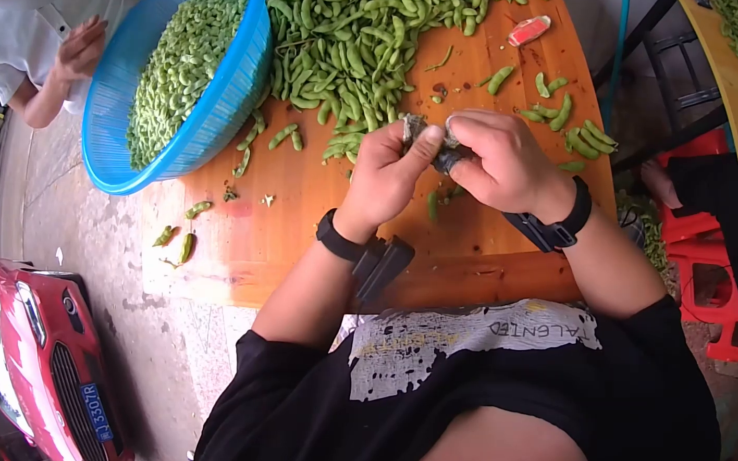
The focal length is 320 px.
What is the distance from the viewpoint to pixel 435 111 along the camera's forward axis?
0.390 metres

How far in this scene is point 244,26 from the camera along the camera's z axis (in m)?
0.291

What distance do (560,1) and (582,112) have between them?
8.58 inches

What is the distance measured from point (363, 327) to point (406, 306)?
3.39 inches

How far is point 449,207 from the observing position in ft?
1.249

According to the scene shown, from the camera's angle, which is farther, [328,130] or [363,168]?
[328,130]

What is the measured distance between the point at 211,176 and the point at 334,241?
29.4cm

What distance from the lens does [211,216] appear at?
46.5cm

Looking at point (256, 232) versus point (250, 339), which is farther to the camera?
point (256, 232)

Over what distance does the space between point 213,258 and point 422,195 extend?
0.334 meters

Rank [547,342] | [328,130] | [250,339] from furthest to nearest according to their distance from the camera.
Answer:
[328,130] > [250,339] > [547,342]

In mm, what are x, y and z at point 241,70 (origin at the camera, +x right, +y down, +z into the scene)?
(-167, -197, 345)

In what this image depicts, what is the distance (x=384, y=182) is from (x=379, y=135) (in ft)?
0.146

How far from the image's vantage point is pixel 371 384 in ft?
0.789

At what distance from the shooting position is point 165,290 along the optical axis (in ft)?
1.602

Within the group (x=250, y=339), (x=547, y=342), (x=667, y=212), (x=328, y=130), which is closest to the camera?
(x=547, y=342)

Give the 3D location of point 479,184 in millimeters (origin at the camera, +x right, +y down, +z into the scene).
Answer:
(90, -37, 250)

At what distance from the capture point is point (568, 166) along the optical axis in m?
0.341

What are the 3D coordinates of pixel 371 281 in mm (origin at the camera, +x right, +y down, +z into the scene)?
(2, 51, 316)

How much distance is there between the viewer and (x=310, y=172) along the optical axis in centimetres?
42.9

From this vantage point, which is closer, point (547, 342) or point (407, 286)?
point (547, 342)

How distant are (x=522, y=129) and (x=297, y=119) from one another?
316mm

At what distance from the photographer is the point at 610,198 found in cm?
32.9
